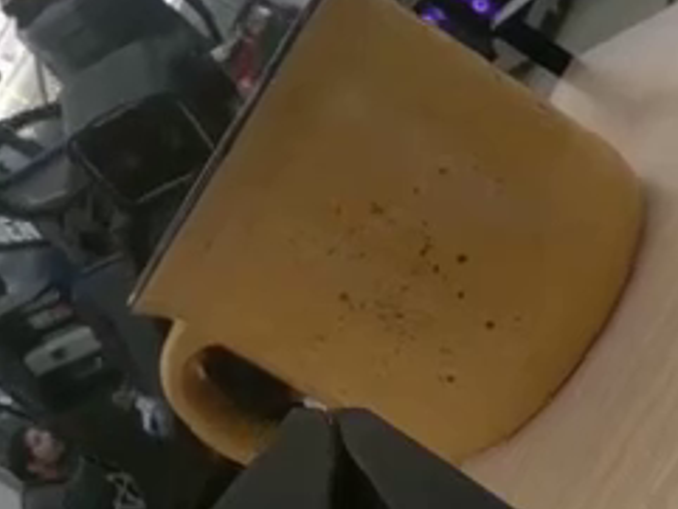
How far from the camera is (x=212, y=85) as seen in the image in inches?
13.24

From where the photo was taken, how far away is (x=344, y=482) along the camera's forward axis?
0.287 ft

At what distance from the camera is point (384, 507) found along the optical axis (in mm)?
79

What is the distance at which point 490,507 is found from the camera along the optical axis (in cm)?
7.9
